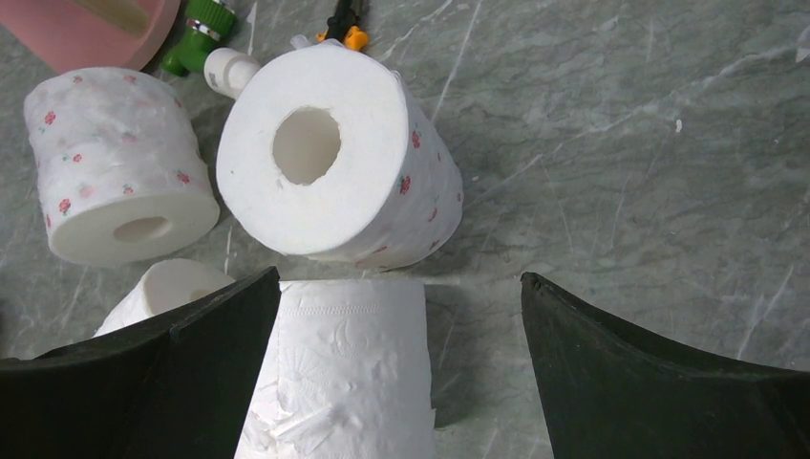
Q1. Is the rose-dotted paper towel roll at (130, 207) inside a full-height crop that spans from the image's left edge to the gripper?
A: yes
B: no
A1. A

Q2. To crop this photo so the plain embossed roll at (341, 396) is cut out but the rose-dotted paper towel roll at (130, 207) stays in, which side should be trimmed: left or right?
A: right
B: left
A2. A

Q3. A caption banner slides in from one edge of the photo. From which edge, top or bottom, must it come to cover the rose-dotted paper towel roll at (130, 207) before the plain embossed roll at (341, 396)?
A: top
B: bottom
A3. A

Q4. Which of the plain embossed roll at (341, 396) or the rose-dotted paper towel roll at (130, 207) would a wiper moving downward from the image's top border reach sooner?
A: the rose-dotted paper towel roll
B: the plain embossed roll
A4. A

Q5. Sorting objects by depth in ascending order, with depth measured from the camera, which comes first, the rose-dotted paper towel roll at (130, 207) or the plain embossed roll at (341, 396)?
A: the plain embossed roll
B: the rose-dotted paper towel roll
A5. A

